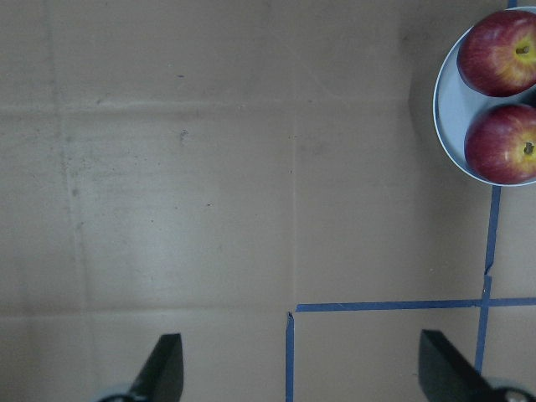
### is the apple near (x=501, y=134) too far away for the fingertips if they can only reach 500 mm? Write 1 for yes and 0 for no.
0

### State whether the plate near (x=456, y=104) appears to the left or right of the gripper in the photo.
Right

### Say the robot moves its gripper 400 mm forward in the direction it's pointing. Would the fingertips end up short of where they'd be level with the plate near (x=456, y=104)? Write 1 for yes and 0 for no.
0

